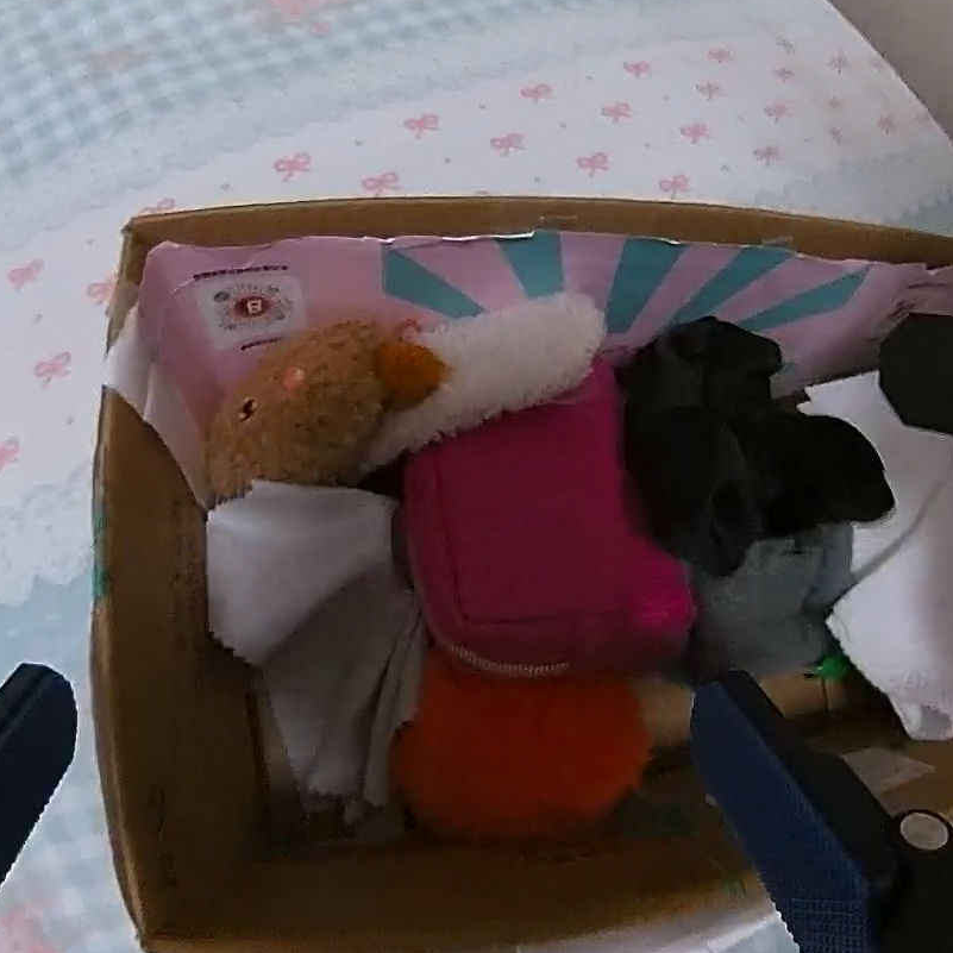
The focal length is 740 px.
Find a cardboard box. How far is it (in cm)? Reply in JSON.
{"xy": [209, 883], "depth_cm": 15.5}
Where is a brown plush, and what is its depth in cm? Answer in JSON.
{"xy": [315, 400], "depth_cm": 18.0}
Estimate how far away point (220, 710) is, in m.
0.186
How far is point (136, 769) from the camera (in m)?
0.135
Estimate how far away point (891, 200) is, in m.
0.287
